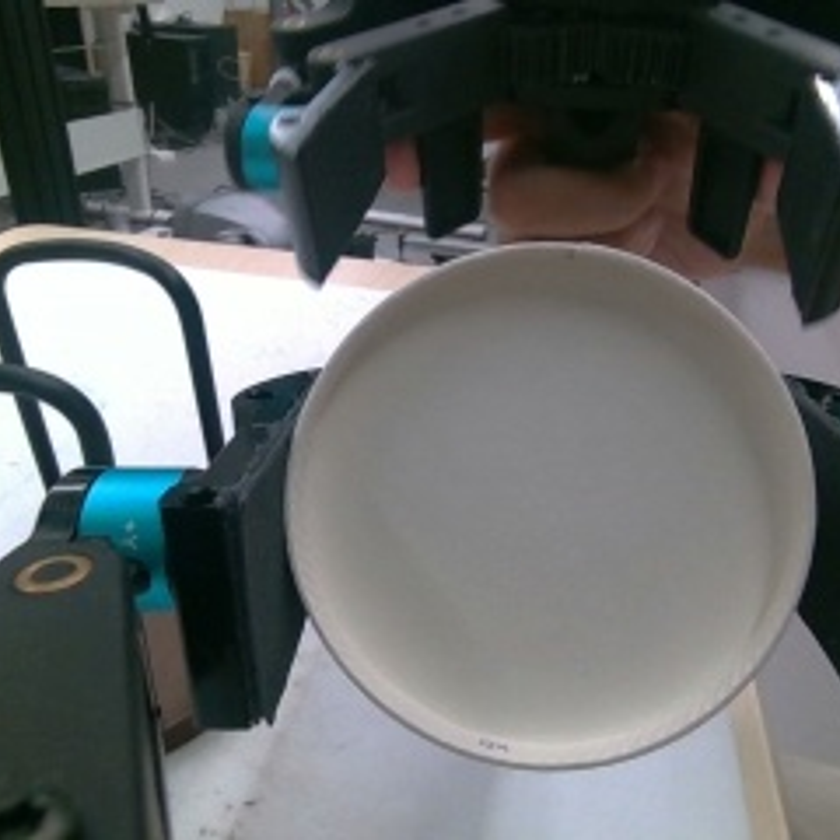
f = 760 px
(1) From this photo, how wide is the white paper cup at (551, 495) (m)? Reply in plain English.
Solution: Around 0.055 m across.
